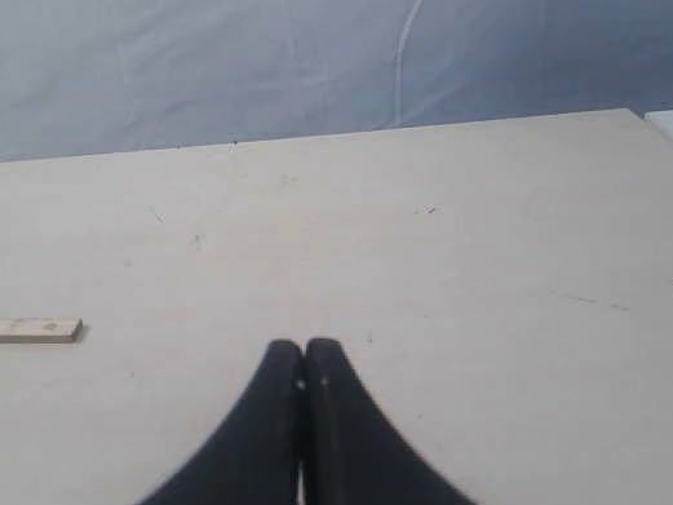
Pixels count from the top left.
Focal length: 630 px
**Pixel (486, 308) vs pixel (212, 209): is the first one nearer the camera? Return JSON.**
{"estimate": true}

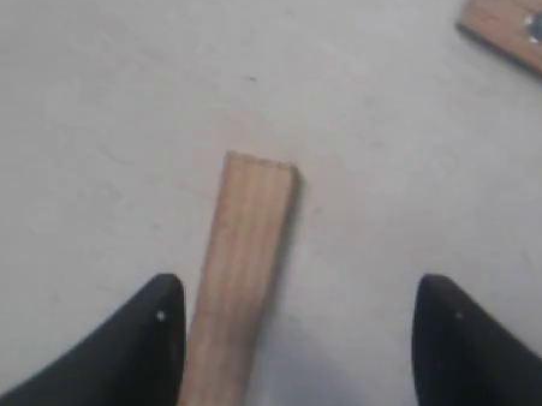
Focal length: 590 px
**Pixel (474, 389) vs pixel (451, 187): is the first one nearer the camera? Return JSON.**
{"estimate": true}

